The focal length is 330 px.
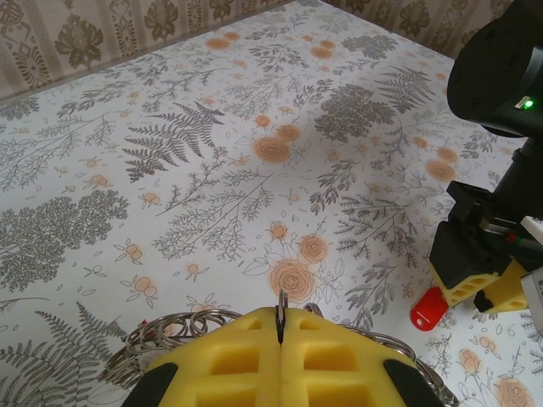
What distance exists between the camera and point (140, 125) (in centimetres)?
40.1

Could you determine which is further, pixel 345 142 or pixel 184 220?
pixel 345 142

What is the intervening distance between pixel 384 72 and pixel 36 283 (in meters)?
0.574

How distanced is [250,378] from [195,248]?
256 millimetres

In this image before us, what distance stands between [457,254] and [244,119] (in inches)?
11.72

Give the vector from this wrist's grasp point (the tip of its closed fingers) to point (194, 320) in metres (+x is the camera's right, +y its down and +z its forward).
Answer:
(-0.065, 0.057, 0.166)

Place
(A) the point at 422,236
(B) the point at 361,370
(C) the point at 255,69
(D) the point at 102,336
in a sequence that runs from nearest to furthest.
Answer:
(B) the point at 361,370 < (D) the point at 102,336 < (A) the point at 422,236 < (C) the point at 255,69

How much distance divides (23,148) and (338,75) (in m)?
0.448

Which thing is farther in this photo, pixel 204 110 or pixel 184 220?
pixel 204 110

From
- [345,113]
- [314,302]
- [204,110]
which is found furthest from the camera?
[345,113]

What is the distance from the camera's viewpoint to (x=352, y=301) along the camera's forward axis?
0.294 meters

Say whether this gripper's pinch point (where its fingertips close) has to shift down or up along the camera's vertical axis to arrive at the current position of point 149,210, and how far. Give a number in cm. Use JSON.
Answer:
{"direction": "up", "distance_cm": 2.8}

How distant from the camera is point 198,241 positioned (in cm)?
31.1

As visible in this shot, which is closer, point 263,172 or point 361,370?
point 361,370

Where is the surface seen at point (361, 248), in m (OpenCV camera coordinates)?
(0.088, 0.045, 0.331)

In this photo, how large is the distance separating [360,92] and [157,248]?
1.278 feet

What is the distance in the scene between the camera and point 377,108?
0.498 m

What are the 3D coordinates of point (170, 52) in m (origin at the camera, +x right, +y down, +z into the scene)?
(-0.164, -0.239, 0.516)

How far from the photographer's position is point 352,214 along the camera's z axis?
1.172 ft

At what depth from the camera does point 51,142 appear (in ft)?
1.193

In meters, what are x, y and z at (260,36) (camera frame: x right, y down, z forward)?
(-0.026, -0.301, 0.591)

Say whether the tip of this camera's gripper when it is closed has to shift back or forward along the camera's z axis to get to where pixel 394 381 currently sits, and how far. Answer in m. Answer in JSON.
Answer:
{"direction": "back", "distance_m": 0.036}

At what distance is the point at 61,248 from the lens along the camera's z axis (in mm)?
287

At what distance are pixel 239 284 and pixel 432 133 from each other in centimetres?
36.3

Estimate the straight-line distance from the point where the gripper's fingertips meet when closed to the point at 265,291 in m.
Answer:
0.200

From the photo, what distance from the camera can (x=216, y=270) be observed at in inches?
11.59

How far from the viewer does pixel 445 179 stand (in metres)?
0.418
